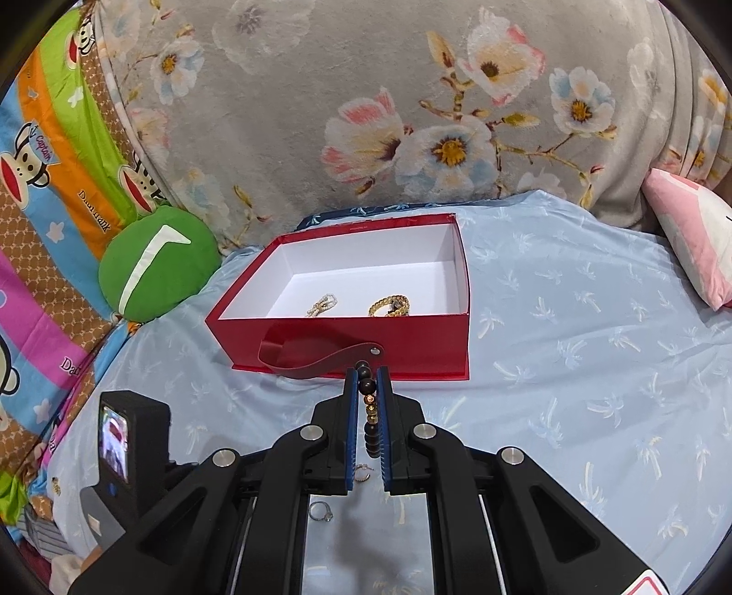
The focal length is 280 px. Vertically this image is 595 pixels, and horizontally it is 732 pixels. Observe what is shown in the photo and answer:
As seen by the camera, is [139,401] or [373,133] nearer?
[139,401]

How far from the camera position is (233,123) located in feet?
1.493

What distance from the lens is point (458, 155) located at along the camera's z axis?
1.605 feet

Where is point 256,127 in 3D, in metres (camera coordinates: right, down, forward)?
(-0.227, -0.370, 0.464)

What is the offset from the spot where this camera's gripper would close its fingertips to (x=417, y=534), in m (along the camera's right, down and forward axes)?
(0.039, 0.149, 0.046)

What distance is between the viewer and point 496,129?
0.432 m

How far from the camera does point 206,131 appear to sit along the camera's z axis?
464 mm

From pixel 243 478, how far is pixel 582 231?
619 mm

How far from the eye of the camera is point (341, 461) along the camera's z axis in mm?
68

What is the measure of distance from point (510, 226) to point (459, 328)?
0.344m

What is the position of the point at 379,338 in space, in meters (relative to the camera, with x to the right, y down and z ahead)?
(0.012, 0.031, 0.281)

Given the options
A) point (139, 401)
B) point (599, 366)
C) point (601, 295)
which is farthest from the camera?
point (601, 295)

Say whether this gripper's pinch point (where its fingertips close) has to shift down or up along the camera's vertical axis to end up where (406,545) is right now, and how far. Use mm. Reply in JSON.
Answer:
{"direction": "down", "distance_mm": 156}

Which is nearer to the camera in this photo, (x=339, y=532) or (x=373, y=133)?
(x=339, y=532)

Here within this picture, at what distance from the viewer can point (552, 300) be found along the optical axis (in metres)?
0.353

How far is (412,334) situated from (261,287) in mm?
301

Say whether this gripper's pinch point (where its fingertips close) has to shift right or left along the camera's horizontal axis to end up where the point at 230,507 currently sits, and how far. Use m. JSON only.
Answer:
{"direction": "left", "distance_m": 0.034}

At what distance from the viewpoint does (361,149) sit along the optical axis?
1.650 ft

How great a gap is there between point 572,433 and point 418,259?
14.45 inches

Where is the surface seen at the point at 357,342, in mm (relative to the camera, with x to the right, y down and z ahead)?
(-11, 36, 291)

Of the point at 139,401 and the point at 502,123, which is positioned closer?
the point at 139,401

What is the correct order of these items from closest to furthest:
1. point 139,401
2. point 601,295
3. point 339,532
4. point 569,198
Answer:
point 139,401
point 339,532
point 601,295
point 569,198

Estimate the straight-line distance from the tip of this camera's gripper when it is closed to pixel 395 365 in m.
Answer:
0.181

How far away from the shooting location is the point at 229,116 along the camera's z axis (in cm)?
44.0

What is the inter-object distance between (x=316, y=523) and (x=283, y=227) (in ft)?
2.058

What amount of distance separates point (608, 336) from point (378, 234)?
1.295 feet

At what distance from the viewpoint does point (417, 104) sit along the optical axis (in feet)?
1.377
